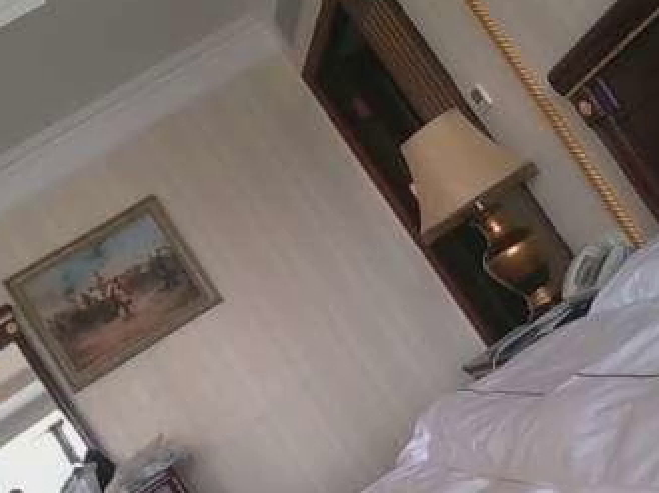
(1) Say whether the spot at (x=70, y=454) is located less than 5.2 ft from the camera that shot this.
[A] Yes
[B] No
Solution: B
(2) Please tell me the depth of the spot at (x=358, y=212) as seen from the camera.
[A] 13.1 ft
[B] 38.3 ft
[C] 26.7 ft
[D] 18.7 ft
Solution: A
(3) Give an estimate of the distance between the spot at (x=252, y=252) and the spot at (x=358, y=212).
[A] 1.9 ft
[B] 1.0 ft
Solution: A
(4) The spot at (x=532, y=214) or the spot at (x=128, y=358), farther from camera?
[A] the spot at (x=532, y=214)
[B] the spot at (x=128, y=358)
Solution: B
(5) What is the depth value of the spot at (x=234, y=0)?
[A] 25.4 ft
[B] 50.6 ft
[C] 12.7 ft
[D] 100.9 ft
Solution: C
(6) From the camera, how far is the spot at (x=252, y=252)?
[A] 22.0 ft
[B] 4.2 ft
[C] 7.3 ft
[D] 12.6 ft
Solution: D
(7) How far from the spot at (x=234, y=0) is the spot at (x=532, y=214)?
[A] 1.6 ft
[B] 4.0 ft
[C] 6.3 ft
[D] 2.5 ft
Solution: C
